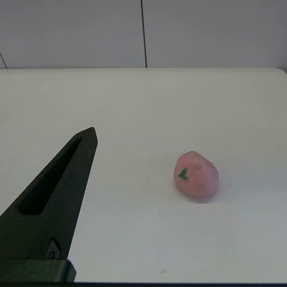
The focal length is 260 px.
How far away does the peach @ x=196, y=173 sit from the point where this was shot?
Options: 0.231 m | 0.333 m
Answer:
0.333 m
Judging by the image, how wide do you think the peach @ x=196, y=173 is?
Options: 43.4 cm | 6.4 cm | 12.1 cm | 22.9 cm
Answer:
6.4 cm
